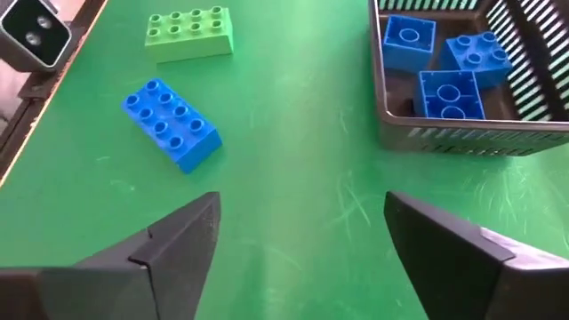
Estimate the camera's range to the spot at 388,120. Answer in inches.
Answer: 5.3 in
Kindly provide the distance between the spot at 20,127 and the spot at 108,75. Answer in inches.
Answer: 2.8 in
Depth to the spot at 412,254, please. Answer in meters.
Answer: 0.090 m
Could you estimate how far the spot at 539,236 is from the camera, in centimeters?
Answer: 15.7 cm
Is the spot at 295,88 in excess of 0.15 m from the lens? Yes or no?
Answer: Yes
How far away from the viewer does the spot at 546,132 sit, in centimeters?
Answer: 13.3 cm
